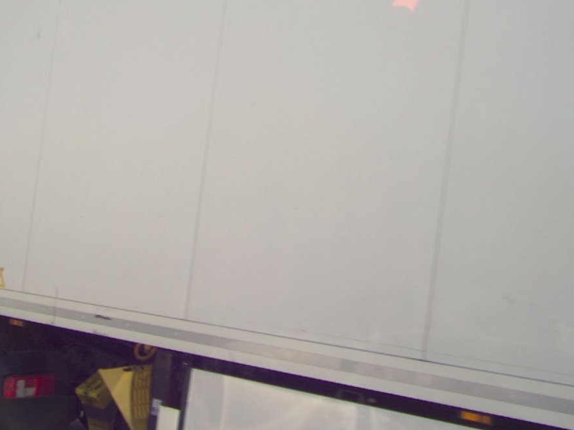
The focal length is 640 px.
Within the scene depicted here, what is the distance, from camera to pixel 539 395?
2.38 metres

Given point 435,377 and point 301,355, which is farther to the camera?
point 301,355

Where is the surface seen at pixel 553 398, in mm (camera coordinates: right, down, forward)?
(980, 658, 2417)

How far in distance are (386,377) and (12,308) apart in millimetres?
2312

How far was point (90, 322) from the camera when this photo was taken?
3418mm

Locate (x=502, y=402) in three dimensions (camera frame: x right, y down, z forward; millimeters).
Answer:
(814, 687, 2461)

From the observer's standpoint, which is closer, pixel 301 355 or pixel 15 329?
pixel 301 355

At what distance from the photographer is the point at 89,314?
348 centimetres

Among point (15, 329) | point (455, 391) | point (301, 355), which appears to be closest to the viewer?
point (455, 391)

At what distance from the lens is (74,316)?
349 centimetres

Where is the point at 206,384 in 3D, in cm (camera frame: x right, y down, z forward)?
(-47, 95, 363)

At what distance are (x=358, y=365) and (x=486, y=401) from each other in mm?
528

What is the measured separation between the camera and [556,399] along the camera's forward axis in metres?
2.44

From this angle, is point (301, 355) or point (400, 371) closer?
point (400, 371)

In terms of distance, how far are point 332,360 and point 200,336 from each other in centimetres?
69

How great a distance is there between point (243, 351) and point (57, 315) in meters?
1.24

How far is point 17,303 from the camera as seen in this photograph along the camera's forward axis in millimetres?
3702

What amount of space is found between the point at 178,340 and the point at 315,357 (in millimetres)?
741

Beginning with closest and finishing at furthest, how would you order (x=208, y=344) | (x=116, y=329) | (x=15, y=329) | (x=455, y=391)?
(x=455, y=391) < (x=208, y=344) < (x=116, y=329) < (x=15, y=329)

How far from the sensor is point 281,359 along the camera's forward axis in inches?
115

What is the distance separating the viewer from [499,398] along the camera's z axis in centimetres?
246

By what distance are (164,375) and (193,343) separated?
2.33 ft

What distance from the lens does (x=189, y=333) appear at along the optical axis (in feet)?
10.3
